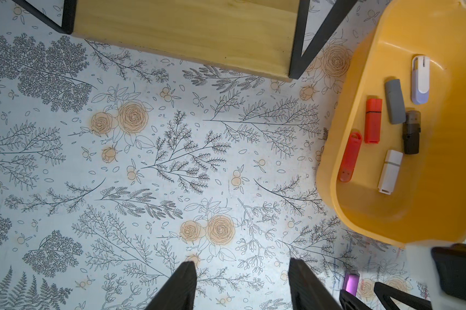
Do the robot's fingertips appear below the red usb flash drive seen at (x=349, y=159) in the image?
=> yes
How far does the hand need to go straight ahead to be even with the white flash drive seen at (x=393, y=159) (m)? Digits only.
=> 0.158
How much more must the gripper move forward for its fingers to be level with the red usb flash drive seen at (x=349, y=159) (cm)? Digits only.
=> 15.7
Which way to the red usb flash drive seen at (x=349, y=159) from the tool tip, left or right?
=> right
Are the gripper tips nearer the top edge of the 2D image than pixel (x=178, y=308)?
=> yes
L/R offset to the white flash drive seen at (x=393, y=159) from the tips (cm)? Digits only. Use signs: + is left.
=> -20.5
